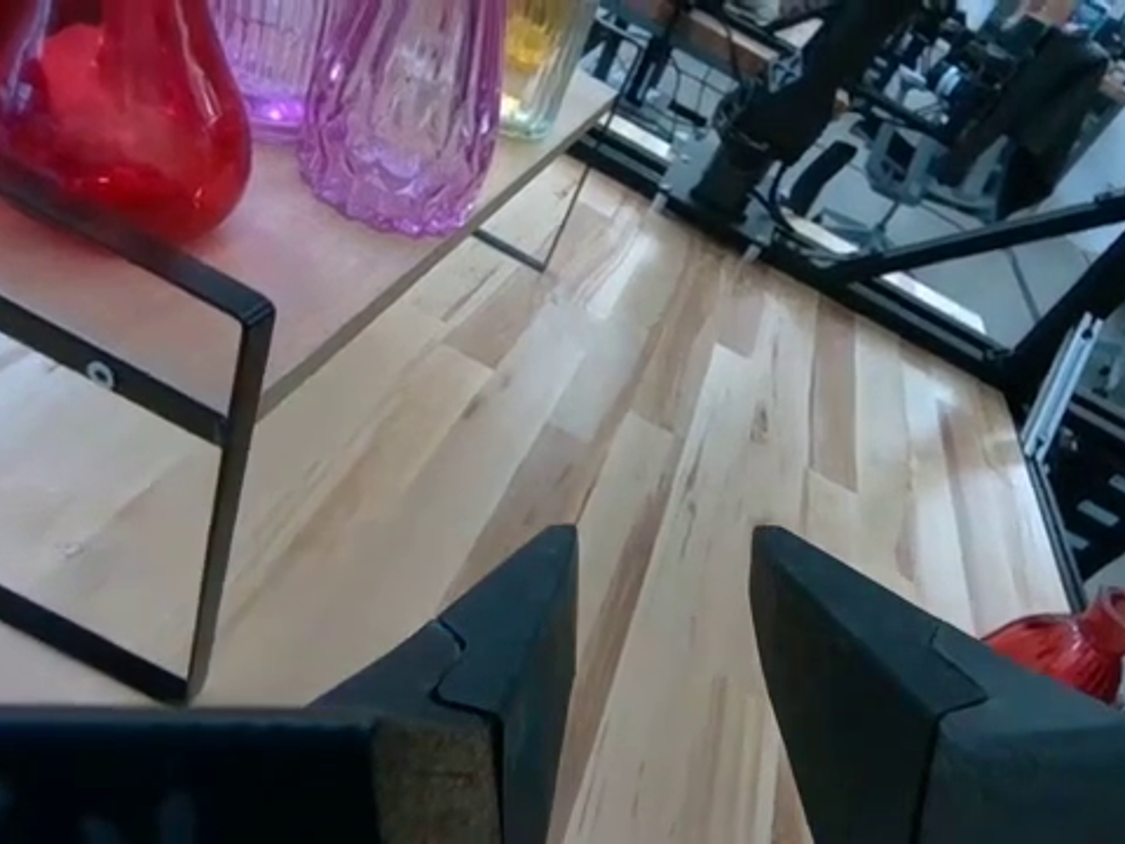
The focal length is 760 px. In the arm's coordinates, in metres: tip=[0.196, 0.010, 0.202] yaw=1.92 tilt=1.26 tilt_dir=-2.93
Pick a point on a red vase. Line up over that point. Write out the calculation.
Red vase: pixel (101, 101)
Going straight down, the gripper lands: below the picture
Offset right in the picture ≈ -0.140 m
Offset up in the picture ≈ 0.132 m
Picture right, in the arm's axes = (cos(yaw), sin(yaw)) = (cos(1.92), sin(1.92)) = (-0.342, 0.940)
Picture up, in the arm's axes = (-sin(yaw), cos(yaw)) = (-0.940, -0.342)
Move = offset right · picture right + offset up · picture up = -0.140 · (-0.342, 0.940) + 0.132 · (-0.940, -0.342) = (-0.076, -0.177) m
Goal = tip + move = (0.196, 0.010) + (-0.076, -0.177) = (0.120, -0.167) m
Length of the move = √((-0.076)² + (-0.177)²) = 0.193 m
Lined up before the move (within 0.02 m)? 0.193 ≥ 0.02, so no
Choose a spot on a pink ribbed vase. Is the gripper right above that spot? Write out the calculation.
Pink ribbed vase: pixel (404, 90)
Going straight down, the gripper lands: below the picture
Offset right in the picture ≈ -0.076 m
Offset up in the picture ≈ 0.198 m
Picture right, in the arm's axes = (cos(yaw), sin(yaw)) = (cos(1.92), sin(1.92)) = (-0.342, 0.940)
Picture up, in the arm's axes = (-sin(yaw), cos(yaw)) = (-0.940, -0.342)
Move = offset right · picture right + offset up · picture up = -0.076 · (-0.342, 0.940) + 0.198 · (-0.940, -0.342) = (-0.160, -0.139) m
Goal = tip + move = (0.196, 0.010) + (-0.160, -0.139) = (0.036, -0.129) m
Length of the move = √((-0.160)² + (-0.139)²) = 0.212 m
Lined up (within 0.02 m)? 0.212 ≥ 0.02, so no
